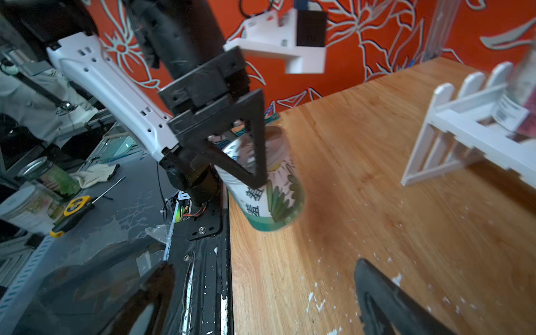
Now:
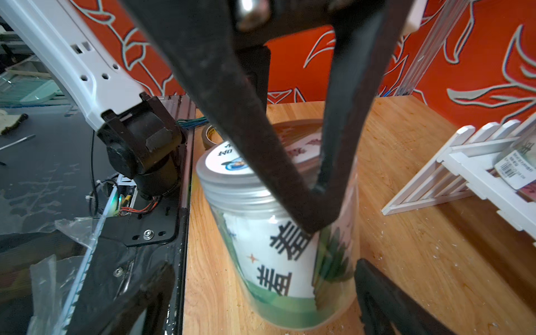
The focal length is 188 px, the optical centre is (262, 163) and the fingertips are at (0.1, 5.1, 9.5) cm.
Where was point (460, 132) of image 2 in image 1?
[437, 92]
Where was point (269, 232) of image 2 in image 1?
[244, 190]
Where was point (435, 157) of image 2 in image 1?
[426, 120]
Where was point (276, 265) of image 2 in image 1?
[255, 203]
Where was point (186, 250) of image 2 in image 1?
[229, 239]
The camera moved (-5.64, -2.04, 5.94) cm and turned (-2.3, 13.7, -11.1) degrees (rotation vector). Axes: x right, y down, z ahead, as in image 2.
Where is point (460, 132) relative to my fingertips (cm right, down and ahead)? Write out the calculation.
Match in image 1: (437, 92)
Lens distortion: small
With the camera's turn undone = (437, 92) rotated by (2.3, -13.7, 11.1) degrees = (378, 122)
Disparity in x = 378 − 460 = -82 px
Pixels from centre = 378 − 262 = 116 px
Depth = (focal length × move right − pixels from centre × move ahead) ÷ disparity = (188 × (-5.64) − 116 × 5.94) ÷ (-82) = (-1060.32 − 689.04) ÷ (-82) = -1749.36 ÷ (-82) = 21.3 cm
Right of the camera ≈ 22.5 cm
Down from the camera ≈ -3.2 cm
From the fingertips = (right, down, depth) − fingertips = (22.5, -3.2, 21.3) − (0.1, 5.1, 9.5) = (22.4, -8.3, 11.8) cm
Is that point where the fingertips would close? no
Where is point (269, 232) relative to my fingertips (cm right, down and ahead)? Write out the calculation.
Match in image 1: (244, 190)
Lens distortion: small
With the camera's turn undone = (244, 190) rotated by (2.3, -13.7, 11.1) degrees = (193, 175)
Disparity in x = 193 − 269 = -76 px
Pixels from centre = 193 − 262 = -69 px
Depth = (focal length × move right − pixels from centre × move ahead) ÷ disparity = (188 × (-5.64) − (-69) × 5.94) ÷ (-76) = (-1060.32 − (-409.86)) ÷ (-76) = -650.46 ÷ (-76) = 8.6 cm
Right of the camera ≈ 0.3 cm
Down from the camera ≈ 2.9 cm
From the fingertips = (right, down, depth) − fingertips = (0.3, 2.9, 8.6) − (0.1, 5.1, 9.5) = (0.2, -2.2, -0.9) cm
Is that point where the fingertips would close? no
